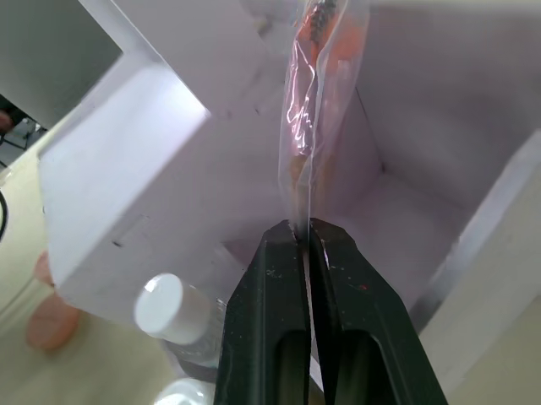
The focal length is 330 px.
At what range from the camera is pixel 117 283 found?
15.1 cm

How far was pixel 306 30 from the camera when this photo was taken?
0.315 ft

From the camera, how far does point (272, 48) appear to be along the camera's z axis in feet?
0.460

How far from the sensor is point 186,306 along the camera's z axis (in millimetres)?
114

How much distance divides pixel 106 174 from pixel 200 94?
0.077 metres

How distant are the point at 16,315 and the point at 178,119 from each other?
357mm

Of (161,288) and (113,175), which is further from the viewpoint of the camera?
(113,175)

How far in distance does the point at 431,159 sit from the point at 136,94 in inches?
7.50

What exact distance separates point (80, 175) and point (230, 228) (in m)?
0.098

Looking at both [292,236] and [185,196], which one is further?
[185,196]

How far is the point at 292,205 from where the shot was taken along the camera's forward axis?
0.090 metres

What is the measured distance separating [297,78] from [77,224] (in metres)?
0.127

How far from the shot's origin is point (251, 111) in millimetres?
147

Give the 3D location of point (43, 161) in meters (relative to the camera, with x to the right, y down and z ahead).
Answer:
(-0.168, -0.027, 0.242)

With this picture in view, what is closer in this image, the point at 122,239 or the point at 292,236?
the point at 292,236

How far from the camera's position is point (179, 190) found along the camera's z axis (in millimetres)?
146

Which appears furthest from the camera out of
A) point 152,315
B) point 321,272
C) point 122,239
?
point 122,239

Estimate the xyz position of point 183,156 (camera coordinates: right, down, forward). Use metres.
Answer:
(-0.037, -0.018, 0.141)

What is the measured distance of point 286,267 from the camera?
6.8 centimetres

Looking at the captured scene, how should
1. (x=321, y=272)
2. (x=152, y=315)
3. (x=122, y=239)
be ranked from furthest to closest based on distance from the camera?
(x=122, y=239) > (x=152, y=315) > (x=321, y=272)

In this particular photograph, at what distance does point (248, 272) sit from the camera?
70mm

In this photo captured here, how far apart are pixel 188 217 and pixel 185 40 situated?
0.247 ft

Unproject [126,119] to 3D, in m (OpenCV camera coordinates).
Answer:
(-0.090, -0.049, 0.206)
